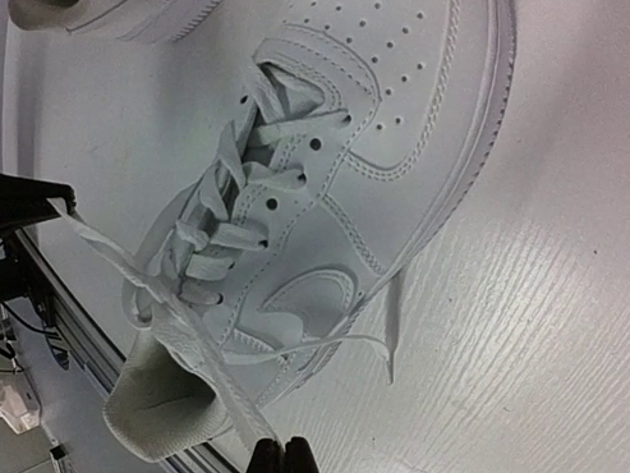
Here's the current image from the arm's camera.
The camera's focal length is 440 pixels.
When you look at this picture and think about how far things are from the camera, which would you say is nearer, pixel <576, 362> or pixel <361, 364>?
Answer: pixel <576, 362>
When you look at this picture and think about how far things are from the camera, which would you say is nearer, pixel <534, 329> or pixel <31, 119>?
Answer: pixel <534, 329>
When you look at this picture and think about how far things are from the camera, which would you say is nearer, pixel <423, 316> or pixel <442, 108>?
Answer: pixel <442, 108>
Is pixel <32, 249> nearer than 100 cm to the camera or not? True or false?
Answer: true
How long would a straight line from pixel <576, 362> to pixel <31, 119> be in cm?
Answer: 61.6 cm
